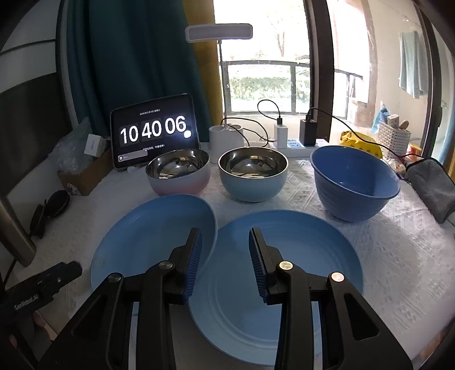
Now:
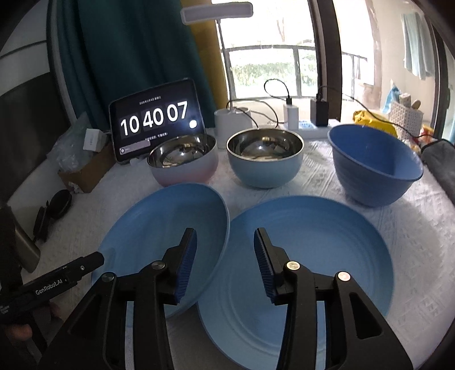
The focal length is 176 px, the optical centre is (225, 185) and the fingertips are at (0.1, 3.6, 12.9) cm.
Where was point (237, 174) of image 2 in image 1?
[227, 188]
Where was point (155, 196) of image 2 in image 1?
[151, 204]
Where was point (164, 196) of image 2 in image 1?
[159, 204]
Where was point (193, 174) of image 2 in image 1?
[187, 186]
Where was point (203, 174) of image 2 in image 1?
[196, 187]
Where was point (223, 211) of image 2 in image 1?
[212, 220]
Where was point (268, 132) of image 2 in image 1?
[257, 151]
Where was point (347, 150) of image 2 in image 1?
[326, 171]
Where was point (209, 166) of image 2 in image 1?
[202, 180]
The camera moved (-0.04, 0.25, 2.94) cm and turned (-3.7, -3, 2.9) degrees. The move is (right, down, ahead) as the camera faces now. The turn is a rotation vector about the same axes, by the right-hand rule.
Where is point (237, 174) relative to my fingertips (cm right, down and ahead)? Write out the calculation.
Match in image 1: (227, 188)
Lens distortion: small
Corrected for the turn = (227, 188) rotated by (3.7, 3, -2.9) degrees = (236, 176)
Shift in y = 176 - 174 = 2 px, too small to triangulate
Depth ≈ 26.0 cm
Right of the camera = (x - centre x) · depth / focal length = (237 - 225) · 26.0 / 176 = 1.8 cm
Down from the camera = (y - centre y) · depth / focal length = (174 - 185) · 26.0 / 176 = -1.6 cm
Offset = (right, down, depth) - fingertips = (1.8, -1.6, 26.0) - (0.1, 3.6, 12.9) = (1.7, -5.2, 13.1) cm
Between the fingers? no
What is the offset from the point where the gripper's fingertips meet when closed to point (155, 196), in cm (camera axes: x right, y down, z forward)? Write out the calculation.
Match in image 1: (151, 204)
Lens distortion: small
Corrected for the turn = (151, 204) rotated by (3.7, 3, -2.9) degrees = (163, 196)
Shift in x = 163 - 155 = 8 px, too small to triangulate
Depth ≈ 25.1 cm
Right of the camera ≈ -10.6 cm
Down from the camera ≈ 1.6 cm
Offset = (right, down, depth) - fingertips = (-10.6, 1.6, 25.1) - (0.1, 3.6, 12.9) = (-10.7, -2.0, 12.2) cm
Between the fingers? no
